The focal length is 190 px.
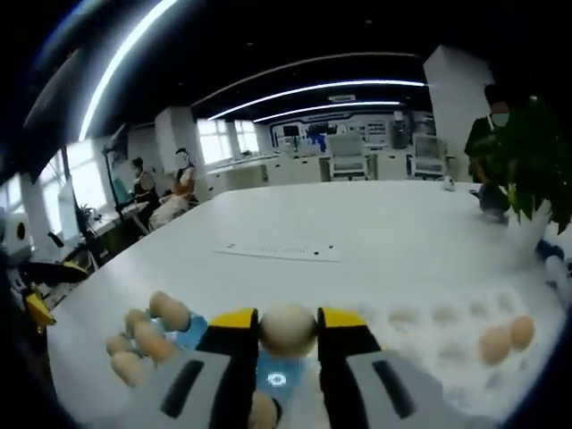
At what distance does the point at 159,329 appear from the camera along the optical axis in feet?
0.519

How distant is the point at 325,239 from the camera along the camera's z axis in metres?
0.388

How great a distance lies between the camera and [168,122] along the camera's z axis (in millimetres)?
3210

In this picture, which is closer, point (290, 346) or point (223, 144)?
point (290, 346)

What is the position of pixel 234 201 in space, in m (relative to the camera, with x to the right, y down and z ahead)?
(-0.244, -0.090, 0.822)

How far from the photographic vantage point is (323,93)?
497.1 centimetres

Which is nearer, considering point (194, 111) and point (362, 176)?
point (362, 176)

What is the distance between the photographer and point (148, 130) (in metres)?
3.464

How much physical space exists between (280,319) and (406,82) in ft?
18.046

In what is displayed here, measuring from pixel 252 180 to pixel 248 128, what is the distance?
10.940 ft

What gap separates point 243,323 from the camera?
8.2cm

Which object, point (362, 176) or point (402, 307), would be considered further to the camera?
point (362, 176)

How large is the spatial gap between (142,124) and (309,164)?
4482 mm

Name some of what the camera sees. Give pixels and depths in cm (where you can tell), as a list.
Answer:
- white tray (444, 332)
- blue egg tray (190, 331): 17.8 cm
- pale egg (287, 327): 9.3 cm

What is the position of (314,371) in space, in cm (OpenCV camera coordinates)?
(2.2, 12.7, 12.0)

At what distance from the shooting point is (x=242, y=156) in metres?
5.684

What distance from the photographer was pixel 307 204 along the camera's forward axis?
620mm

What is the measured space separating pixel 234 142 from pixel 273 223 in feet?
20.310
